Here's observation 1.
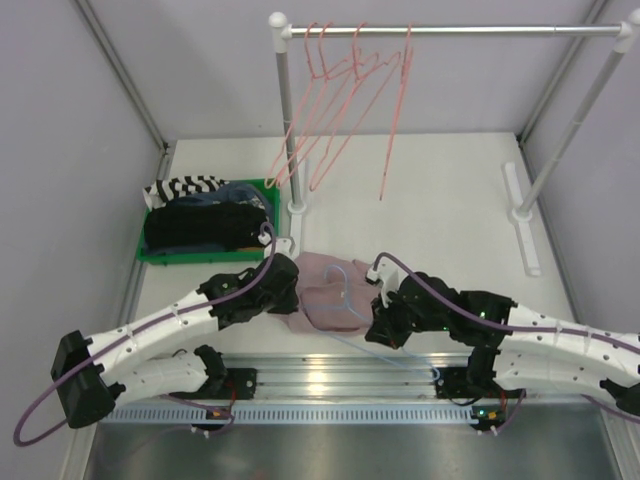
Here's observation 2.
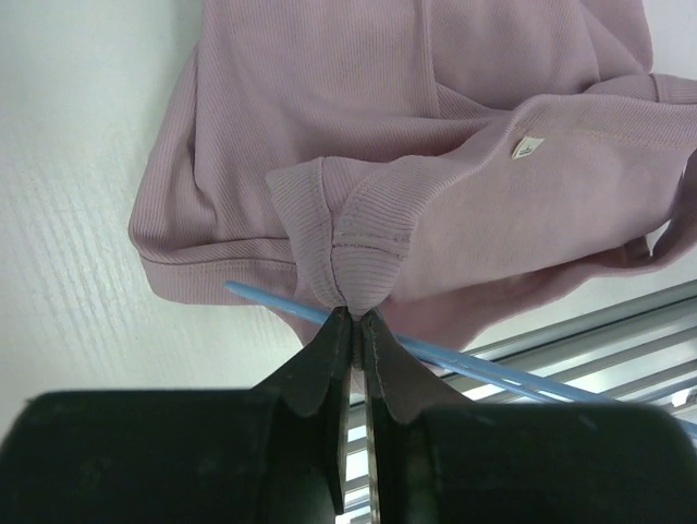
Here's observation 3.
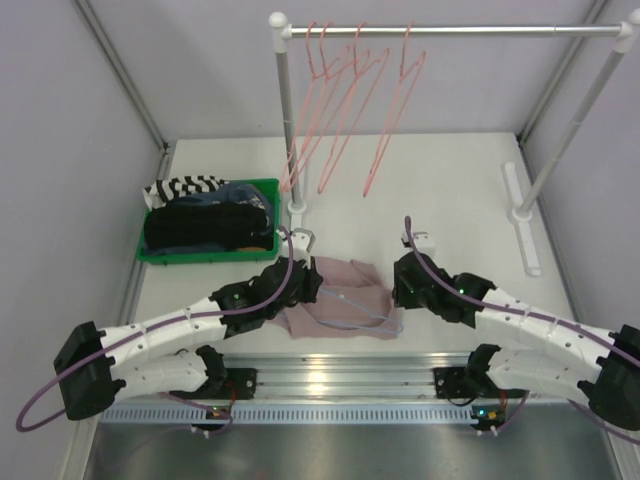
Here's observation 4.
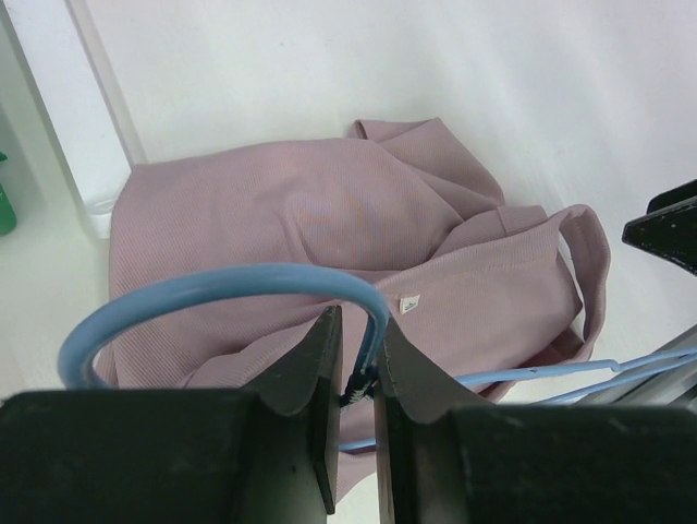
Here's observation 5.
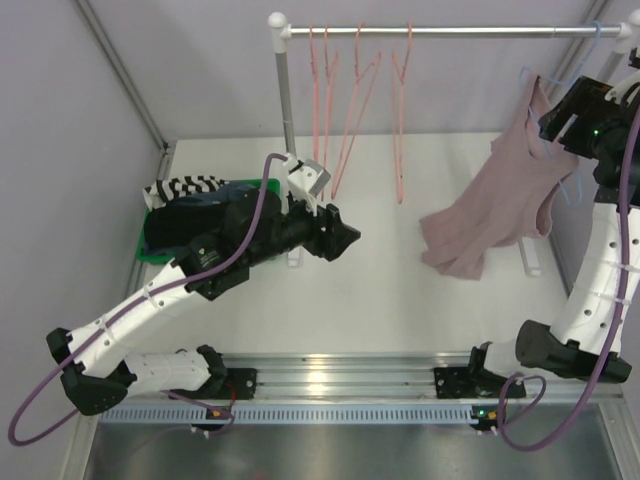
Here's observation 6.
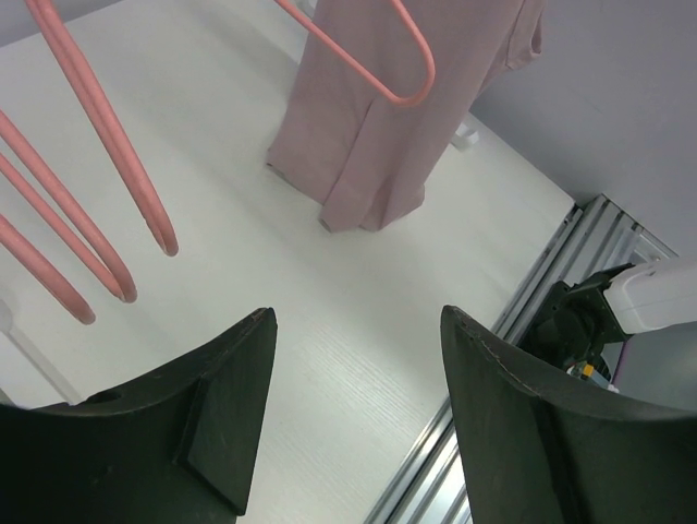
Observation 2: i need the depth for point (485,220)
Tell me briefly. Estimated at 9.0 inches.
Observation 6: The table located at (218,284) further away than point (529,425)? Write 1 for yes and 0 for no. 1
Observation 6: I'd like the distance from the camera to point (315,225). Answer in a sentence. I'd estimate 21.6 inches.
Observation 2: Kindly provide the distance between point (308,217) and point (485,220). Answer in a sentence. The distance is about 4.2 inches.
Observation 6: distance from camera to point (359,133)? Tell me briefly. 22.4 inches.
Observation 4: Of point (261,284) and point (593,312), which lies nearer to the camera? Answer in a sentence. Point (261,284) is nearer the lens.
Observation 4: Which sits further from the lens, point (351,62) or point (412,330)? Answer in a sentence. Point (351,62) lies farther out.
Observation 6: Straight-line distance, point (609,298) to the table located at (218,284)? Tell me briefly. approx 16.4 inches
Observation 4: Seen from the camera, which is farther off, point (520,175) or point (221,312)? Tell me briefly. point (520,175)
